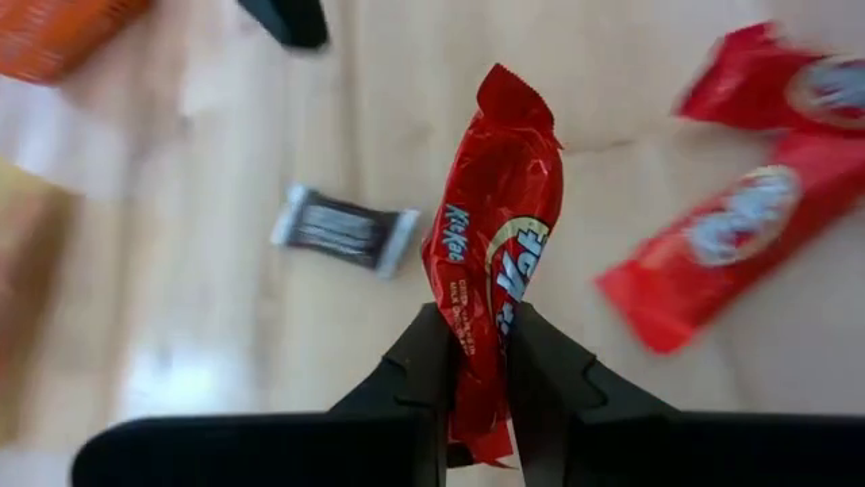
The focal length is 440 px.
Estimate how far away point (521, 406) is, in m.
0.083
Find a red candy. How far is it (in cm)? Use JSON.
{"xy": [496, 217], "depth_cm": 9.7}
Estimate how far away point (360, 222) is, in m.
0.199
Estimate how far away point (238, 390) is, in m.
0.209
